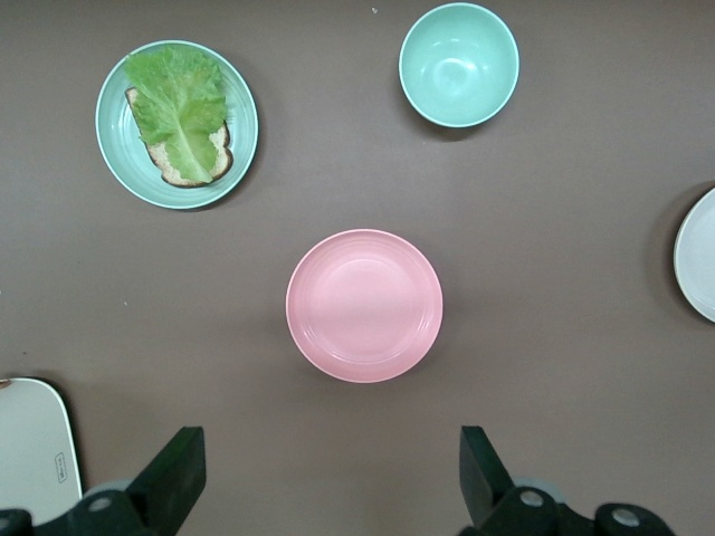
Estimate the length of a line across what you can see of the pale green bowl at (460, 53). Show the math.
Real size ≈ 13.4 cm
Edge pixels: (399, 64), (518, 64)
Size in pixels = 518 - 399 = 119 px
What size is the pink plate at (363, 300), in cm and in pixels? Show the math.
Real size ≈ 19.7 cm
Edge pixels: (286, 306), (441, 306)
Size in pixels = 441 - 286 = 155 px
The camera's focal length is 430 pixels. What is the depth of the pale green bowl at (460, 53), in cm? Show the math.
Depth = focal length · real size / size in pixels = 430 · 13.4 / 119 = 48.4 cm
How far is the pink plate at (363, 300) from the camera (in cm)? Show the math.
Depth = focal length · real size / size in pixels = 430 · 19.7 / 155 = 54.7 cm
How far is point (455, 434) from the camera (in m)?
0.590
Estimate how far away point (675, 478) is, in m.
0.590
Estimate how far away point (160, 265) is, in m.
0.570
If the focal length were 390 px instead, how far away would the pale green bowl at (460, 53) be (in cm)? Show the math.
Depth = focal length · real size / size in pixels = 390 · 13.4 / 119 = 43.9 cm
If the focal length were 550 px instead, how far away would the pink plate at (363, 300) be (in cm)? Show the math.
Depth = focal length · real size / size in pixels = 550 · 19.7 / 155 = 69.9 cm
